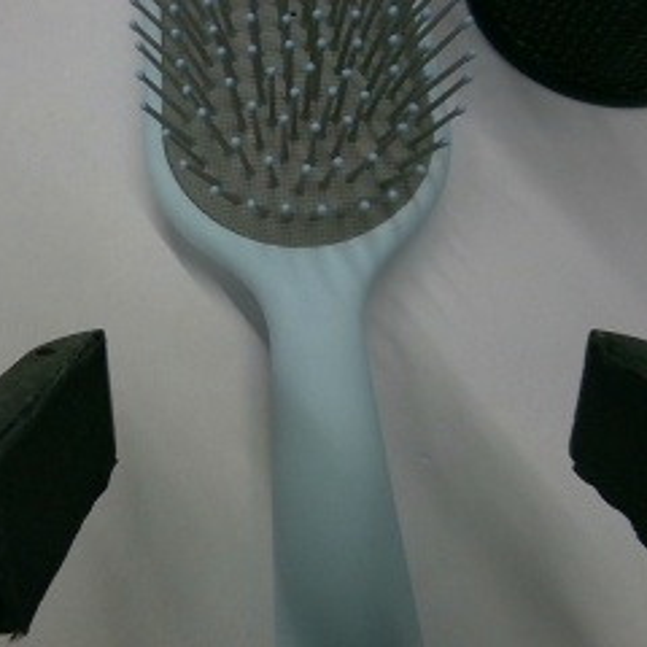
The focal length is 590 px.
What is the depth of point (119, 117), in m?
0.153
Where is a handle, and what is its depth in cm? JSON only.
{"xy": [343, 599], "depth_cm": 10.9}
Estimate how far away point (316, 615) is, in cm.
11.0
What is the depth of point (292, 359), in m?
0.122
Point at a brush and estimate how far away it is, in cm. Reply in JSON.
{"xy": [300, 90], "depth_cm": 12.9}
